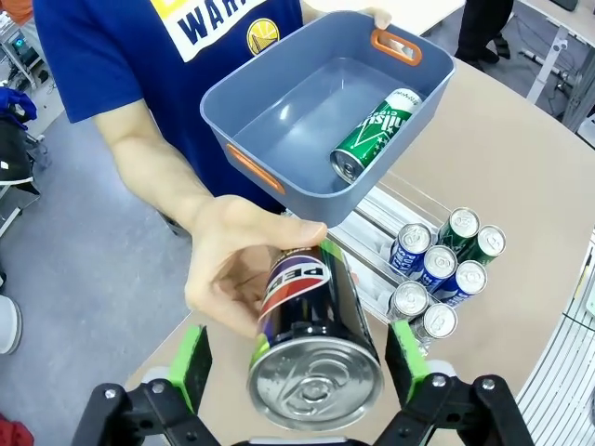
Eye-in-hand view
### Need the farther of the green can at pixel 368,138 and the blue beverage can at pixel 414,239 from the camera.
blue beverage can

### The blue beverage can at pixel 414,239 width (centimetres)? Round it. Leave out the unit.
5

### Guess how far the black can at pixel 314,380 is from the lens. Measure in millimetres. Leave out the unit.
135

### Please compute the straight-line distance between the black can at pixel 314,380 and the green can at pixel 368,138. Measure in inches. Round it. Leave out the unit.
11

